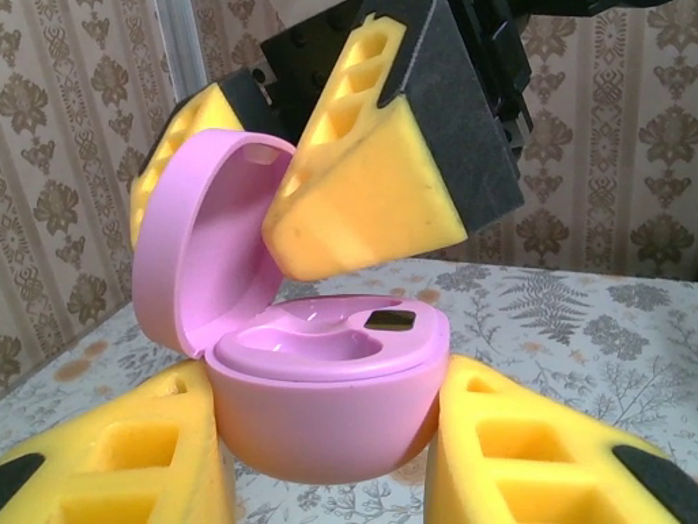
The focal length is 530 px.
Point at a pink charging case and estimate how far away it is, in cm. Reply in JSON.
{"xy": [325, 381], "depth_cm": 7.4}
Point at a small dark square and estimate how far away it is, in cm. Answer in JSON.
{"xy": [383, 320], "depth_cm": 9.6}
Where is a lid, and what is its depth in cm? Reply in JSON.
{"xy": [207, 272], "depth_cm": 11.1}
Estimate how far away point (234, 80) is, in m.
0.174
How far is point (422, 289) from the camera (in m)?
0.675
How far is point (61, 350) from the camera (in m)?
0.674
